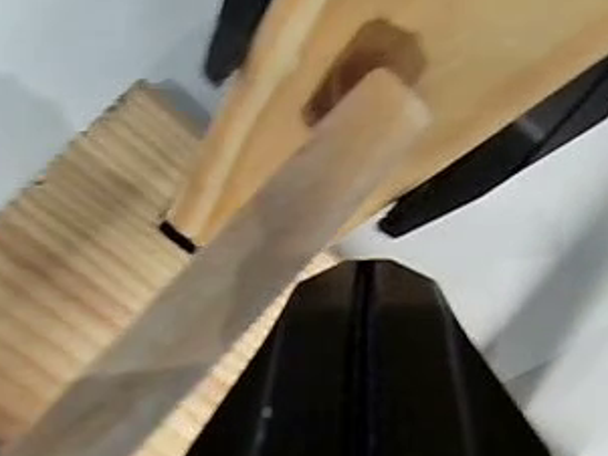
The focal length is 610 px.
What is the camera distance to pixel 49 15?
0.208m

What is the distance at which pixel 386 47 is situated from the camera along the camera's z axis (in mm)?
84

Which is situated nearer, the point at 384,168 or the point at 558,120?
the point at 384,168

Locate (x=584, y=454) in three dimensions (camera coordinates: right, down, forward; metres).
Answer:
(0.128, 0.104, 0.265)

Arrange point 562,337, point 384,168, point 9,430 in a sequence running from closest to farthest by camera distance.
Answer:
point 384,168 → point 9,430 → point 562,337

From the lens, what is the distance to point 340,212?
0.086 meters

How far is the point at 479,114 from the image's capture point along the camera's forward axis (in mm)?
85

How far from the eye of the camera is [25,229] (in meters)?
0.199

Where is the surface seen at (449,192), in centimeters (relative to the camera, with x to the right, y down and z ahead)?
(2.8, -0.7, 11.7)

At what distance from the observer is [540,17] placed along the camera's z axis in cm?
6.8

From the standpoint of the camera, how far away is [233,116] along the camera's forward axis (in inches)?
4.92

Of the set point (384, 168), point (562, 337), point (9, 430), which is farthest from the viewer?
point (562, 337)

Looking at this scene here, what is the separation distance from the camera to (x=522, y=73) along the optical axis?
77 millimetres

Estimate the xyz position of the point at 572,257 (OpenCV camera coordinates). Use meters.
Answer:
(0.121, 0.013, 0.265)

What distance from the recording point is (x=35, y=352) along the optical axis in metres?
0.198

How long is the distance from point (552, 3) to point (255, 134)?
0.226 ft

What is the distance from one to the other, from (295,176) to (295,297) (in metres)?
0.018

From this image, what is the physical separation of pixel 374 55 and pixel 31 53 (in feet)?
0.510

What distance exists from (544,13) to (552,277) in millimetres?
217

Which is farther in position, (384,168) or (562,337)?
(562,337)

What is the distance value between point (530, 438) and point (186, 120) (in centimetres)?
17.5
